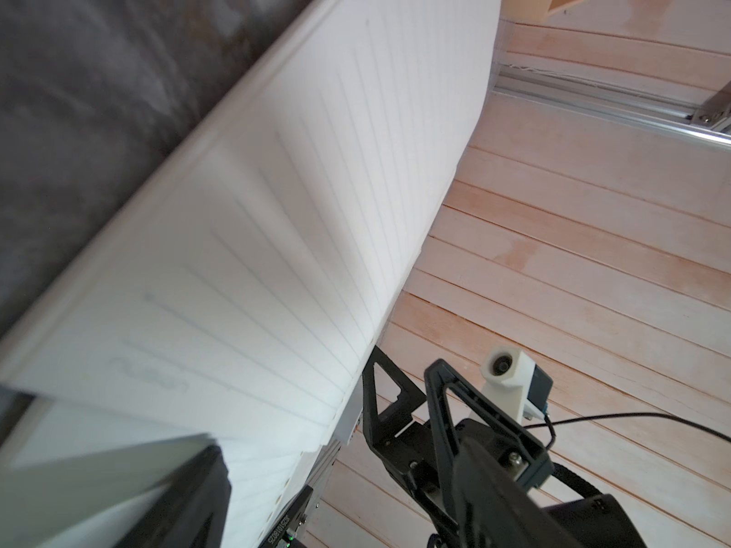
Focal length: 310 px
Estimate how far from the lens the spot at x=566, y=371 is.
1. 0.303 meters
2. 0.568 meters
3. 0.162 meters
2.
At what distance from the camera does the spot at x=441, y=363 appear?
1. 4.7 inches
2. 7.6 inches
2.
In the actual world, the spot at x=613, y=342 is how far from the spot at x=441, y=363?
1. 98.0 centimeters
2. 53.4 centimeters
2.
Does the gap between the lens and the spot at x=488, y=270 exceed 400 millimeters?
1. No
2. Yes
2.
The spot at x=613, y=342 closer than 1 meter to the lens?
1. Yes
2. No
1.
